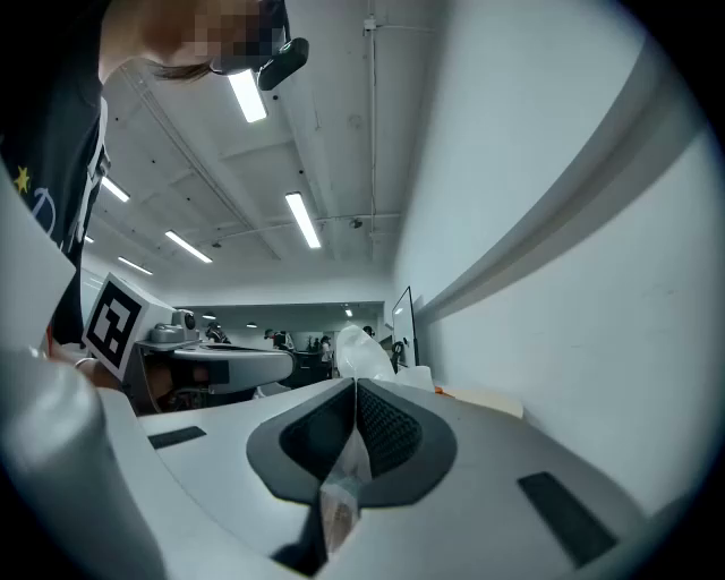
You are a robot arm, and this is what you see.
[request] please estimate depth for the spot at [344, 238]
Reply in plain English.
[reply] Close to 3.4 m.
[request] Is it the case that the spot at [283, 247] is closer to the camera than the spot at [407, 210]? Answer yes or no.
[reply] no
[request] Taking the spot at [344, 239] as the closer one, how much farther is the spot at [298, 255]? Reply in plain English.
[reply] Something like 0.8 m.
